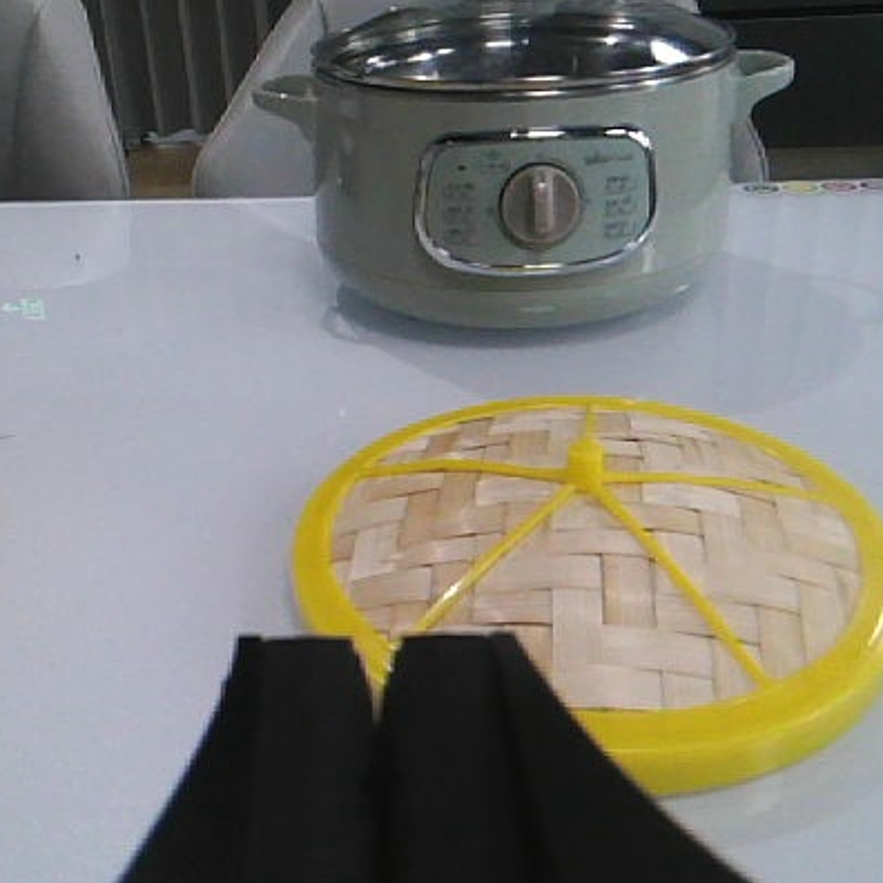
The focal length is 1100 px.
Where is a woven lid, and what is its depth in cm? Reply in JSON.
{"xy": [692, 578], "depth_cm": 36.1}
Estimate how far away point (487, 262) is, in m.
0.563
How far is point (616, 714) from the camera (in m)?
0.323
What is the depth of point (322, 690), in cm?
10.4
